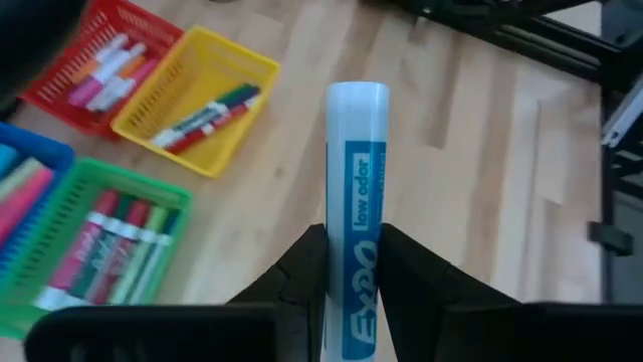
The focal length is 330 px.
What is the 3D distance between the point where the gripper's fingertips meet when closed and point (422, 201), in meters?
0.313

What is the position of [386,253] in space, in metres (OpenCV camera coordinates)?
(0.017, 0.019, 0.089)

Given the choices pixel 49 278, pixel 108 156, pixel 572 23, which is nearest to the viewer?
pixel 49 278

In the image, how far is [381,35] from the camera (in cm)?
48.1

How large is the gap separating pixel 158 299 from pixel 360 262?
308mm

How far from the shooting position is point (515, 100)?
0.478 metres

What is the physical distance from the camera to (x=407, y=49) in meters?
0.480

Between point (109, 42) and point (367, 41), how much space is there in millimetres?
338

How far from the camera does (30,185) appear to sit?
1.021 feet

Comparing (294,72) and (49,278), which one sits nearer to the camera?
(49,278)

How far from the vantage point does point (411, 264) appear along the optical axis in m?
0.075

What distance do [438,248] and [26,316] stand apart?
0.410 metres

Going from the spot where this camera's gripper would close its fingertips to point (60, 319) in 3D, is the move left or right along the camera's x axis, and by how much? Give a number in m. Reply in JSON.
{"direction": "left", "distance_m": 0.039}

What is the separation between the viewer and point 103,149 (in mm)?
364

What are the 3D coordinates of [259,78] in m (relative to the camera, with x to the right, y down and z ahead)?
(-0.077, -0.126, 0.390)

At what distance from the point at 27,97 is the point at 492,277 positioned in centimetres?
53.8

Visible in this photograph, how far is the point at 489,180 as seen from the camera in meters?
0.427

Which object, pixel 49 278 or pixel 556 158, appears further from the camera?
pixel 556 158

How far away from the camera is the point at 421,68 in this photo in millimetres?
471

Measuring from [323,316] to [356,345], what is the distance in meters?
0.016

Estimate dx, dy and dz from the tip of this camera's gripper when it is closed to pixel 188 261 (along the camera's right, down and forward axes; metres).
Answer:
(-0.152, 0.063, 0.231)

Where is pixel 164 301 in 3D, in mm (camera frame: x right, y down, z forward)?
(-160, 118, 325)

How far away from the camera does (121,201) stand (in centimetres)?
33.2

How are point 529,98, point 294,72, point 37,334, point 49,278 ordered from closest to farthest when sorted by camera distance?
point 37,334
point 49,278
point 294,72
point 529,98

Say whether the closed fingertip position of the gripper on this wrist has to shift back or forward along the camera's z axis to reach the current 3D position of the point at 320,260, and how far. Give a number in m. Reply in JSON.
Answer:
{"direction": "back", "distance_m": 0.031}

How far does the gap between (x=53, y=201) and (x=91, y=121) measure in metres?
0.109

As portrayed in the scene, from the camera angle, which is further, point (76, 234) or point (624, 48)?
point (624, 48)
